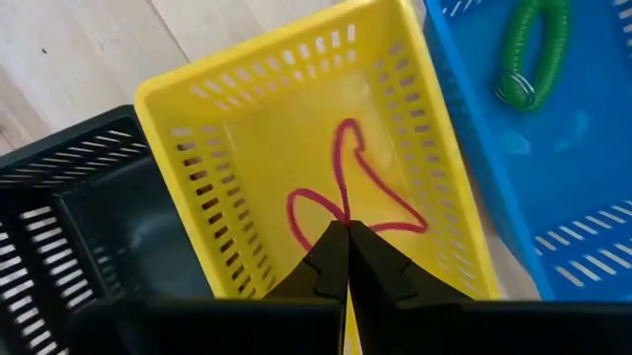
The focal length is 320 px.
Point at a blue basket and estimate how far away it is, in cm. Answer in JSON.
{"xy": [549, 156], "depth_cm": 17.5}
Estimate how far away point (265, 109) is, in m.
0.177
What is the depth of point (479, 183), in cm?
17.2
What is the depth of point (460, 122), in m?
0.146
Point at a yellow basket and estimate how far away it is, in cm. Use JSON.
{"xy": [242, 113], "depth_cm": 17.6}
